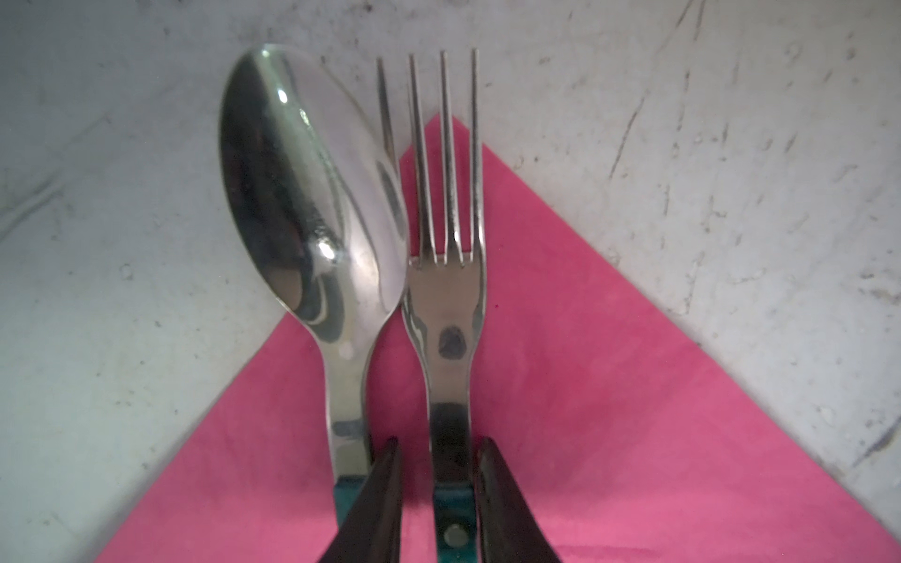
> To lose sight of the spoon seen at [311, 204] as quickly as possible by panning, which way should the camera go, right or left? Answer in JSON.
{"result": "right"}
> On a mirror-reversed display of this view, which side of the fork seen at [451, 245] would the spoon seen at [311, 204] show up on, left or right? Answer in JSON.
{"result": "right"}
